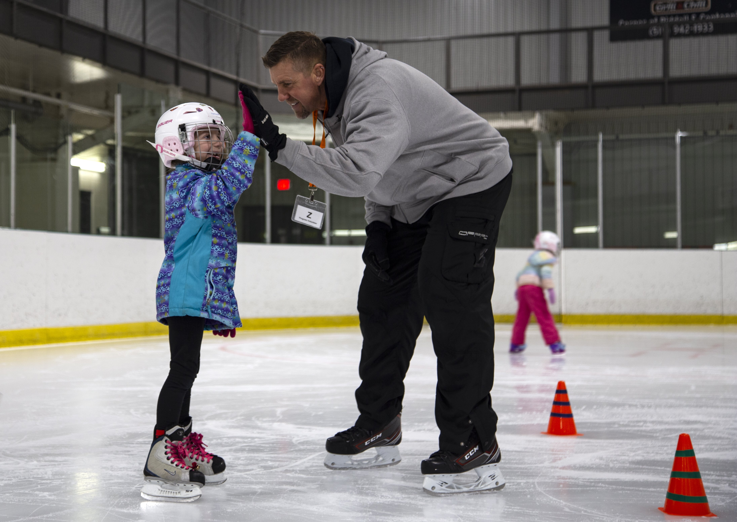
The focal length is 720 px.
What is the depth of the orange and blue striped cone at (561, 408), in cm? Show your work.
Endpoints: (563, 381), (563, 435)
Actual size ≈ 22.9 cm
Size in the image = 435 − 381 = 54 px
Depth = focal length × actual size / size in the image = 720 × 22.9 / 54 = 305.3 cm
